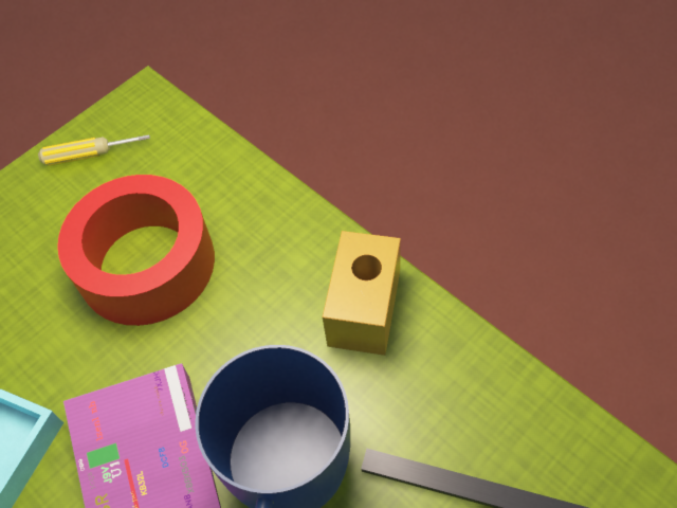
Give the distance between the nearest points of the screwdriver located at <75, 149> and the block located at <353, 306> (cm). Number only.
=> 22.2
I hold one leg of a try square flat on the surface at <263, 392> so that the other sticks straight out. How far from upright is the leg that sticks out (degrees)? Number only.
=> 84
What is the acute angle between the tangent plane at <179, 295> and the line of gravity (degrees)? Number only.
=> 0
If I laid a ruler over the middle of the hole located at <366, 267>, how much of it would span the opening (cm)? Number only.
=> 2.3
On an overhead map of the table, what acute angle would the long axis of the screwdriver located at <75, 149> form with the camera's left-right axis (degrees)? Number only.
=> 11
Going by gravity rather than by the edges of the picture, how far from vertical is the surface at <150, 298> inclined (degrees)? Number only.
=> 0
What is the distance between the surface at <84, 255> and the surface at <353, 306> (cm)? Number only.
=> 21.2
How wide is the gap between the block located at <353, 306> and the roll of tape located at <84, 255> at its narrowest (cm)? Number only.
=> 10.6
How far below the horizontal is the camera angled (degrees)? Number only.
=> 58
